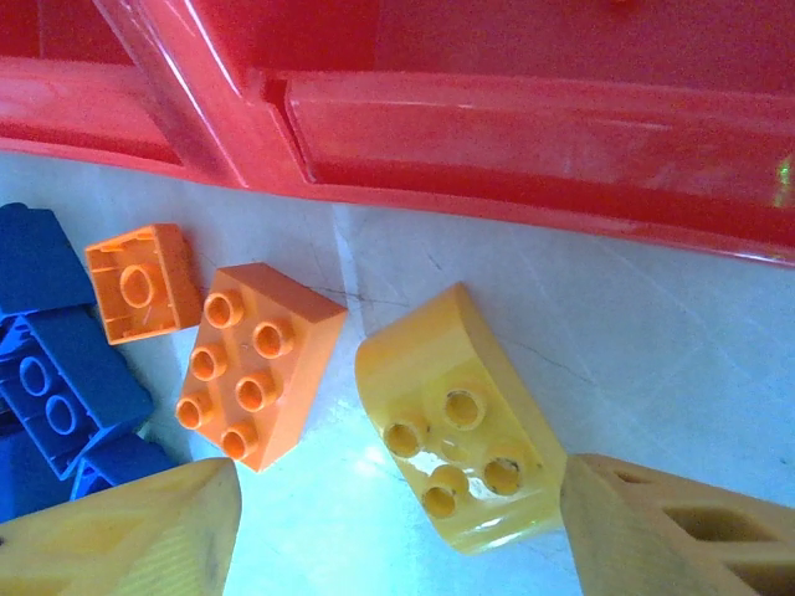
1. Left or right of the gripper: the orange lego at (255, 360)?
left
2. Which way is the rounded yellow lego at (454, 422) from the fingertips, left or right, and how far (metres)? No need to be exact.
0.01 m right
3. How much approach distance remains between the fingertips and the orange lego at (255, 360) (metres)? No need to be exact.
about 0.04 m
4. What two moves in the plane perpendicular to the gripper's axis would put the TCP in line with the red containers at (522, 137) (metres)? No need to be exact.
0.02 m right; 0.06 m up
